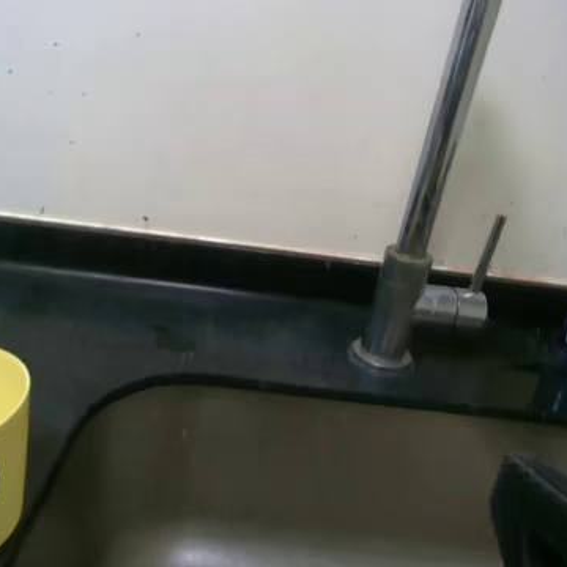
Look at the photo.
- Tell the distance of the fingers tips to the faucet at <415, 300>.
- 33.2 cm
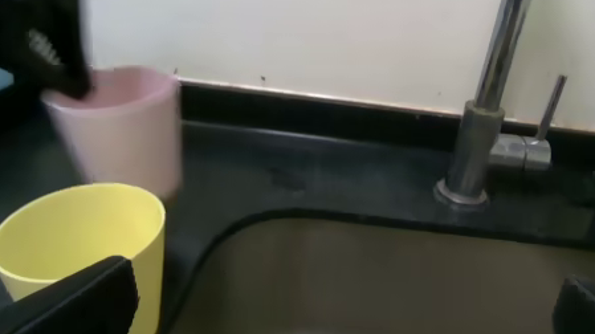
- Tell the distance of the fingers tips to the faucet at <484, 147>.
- 32.9 cm
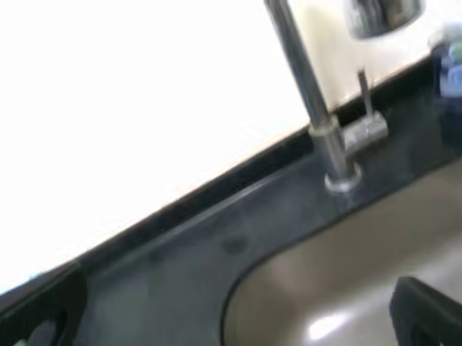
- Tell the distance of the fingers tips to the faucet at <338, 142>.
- 31.2 cm
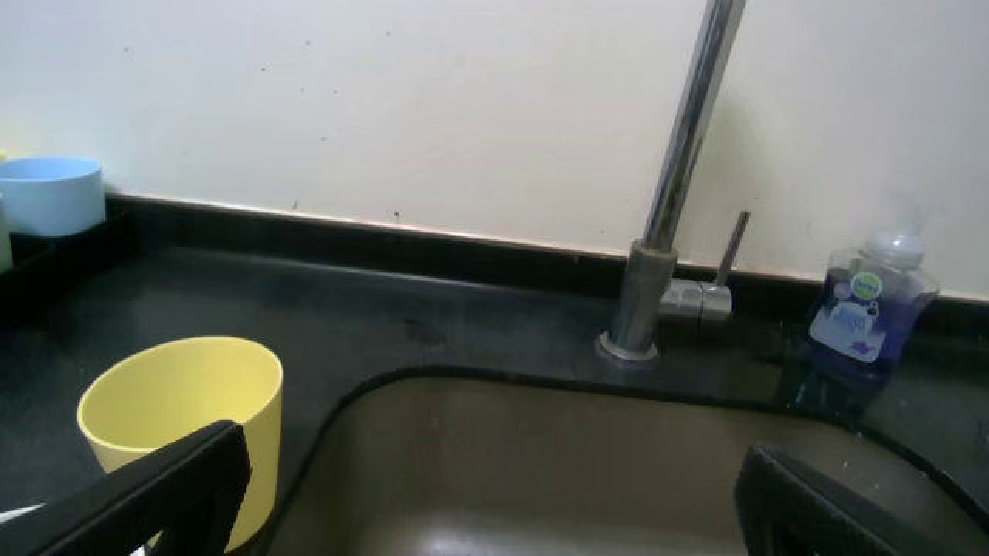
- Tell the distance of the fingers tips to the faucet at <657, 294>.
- 33.0 cm
